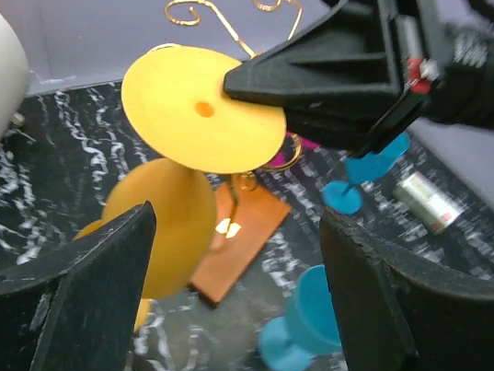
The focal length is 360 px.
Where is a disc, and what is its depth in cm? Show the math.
Position in the image: (177, 106)
Edge pixels: (123, 81), (284, 138)
Apparent size = √((284 - 123)² + (138 - 81)²) = 171 px
Physical size ≈ 7.4 cm
Depth = focal length × physical size / apparent size = 360 × 7.4 / 171 = 15.6 cm
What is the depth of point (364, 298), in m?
0.092
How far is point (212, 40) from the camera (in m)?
0.865
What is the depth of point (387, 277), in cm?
7.8
